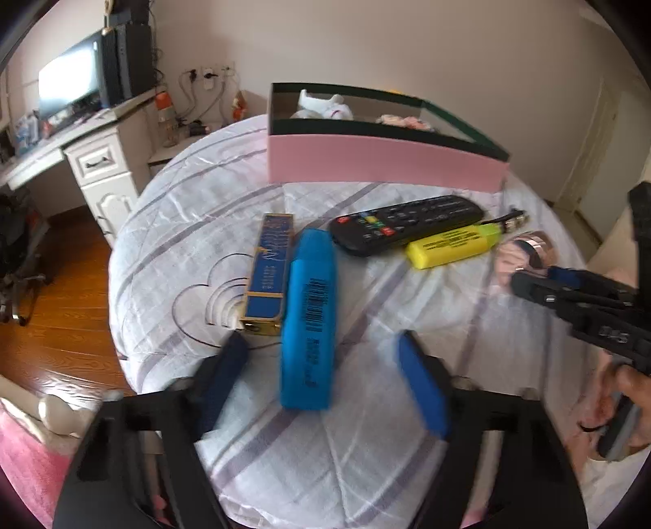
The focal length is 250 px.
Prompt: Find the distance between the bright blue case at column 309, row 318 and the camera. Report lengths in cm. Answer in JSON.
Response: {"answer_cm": 11.3}

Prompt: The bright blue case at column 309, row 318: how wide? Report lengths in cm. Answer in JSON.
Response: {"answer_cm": 2.5}

